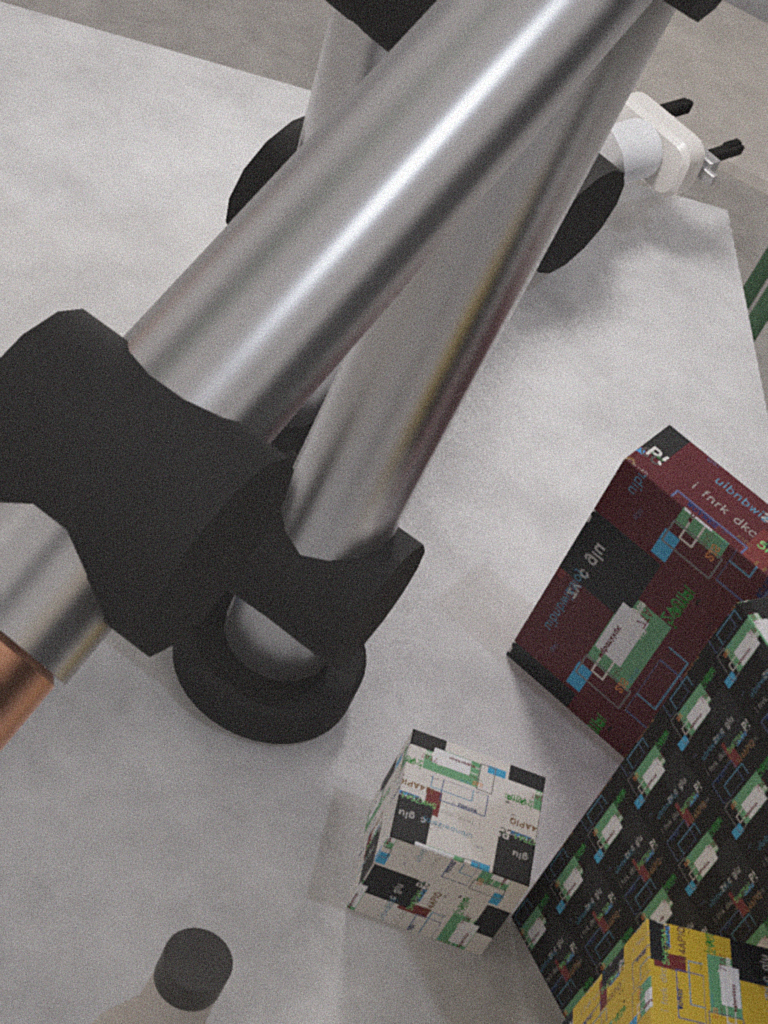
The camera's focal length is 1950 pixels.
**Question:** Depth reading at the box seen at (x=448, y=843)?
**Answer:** 1.09 meters

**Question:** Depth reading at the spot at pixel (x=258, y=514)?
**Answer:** 0.73 meters

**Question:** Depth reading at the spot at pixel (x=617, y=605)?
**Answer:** 1.23 meters

